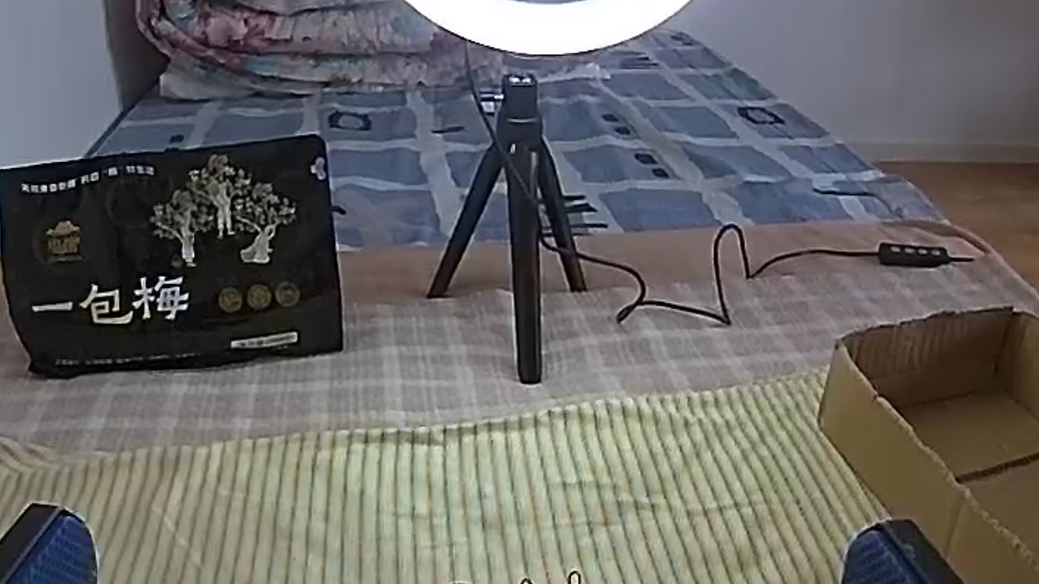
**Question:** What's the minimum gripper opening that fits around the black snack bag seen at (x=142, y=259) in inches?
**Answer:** 5.8in

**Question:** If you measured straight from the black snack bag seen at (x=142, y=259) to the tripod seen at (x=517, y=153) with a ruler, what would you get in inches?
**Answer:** 10.5in

